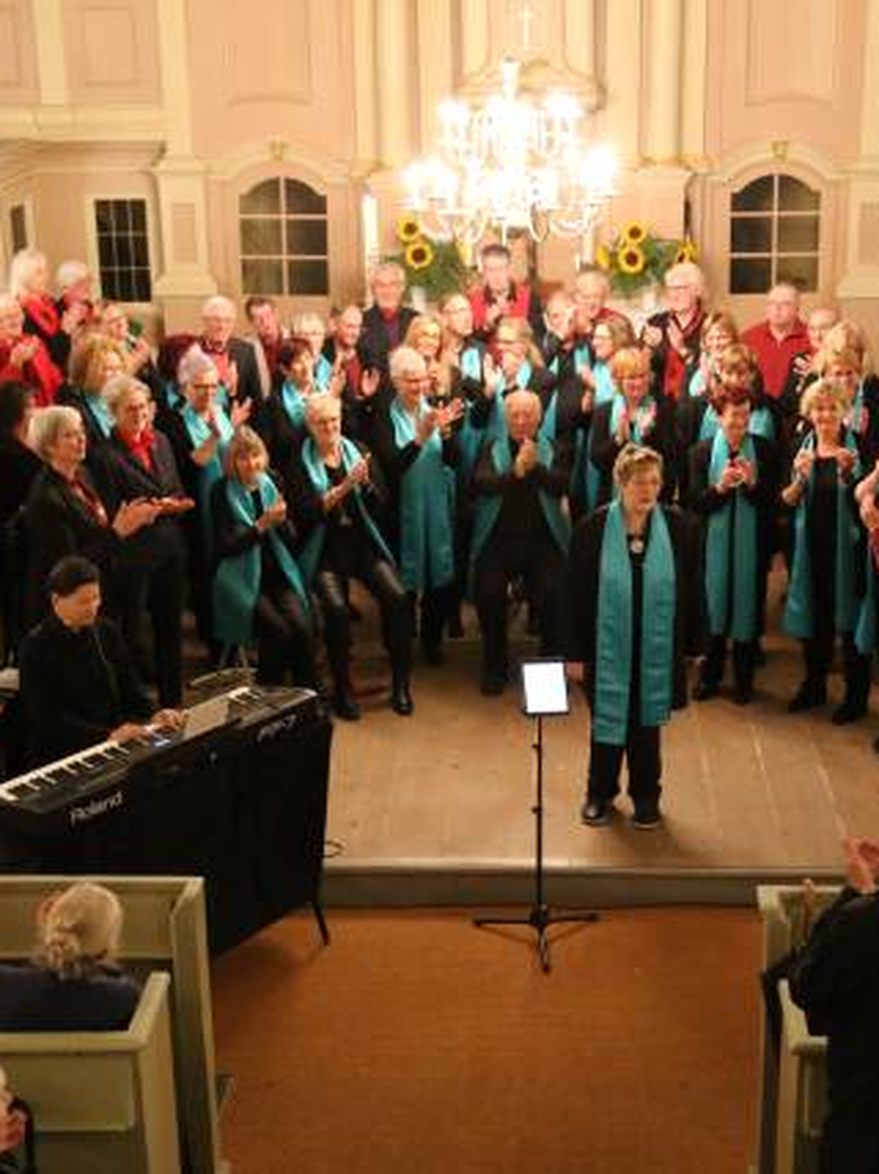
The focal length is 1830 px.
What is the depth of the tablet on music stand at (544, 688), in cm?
602.3
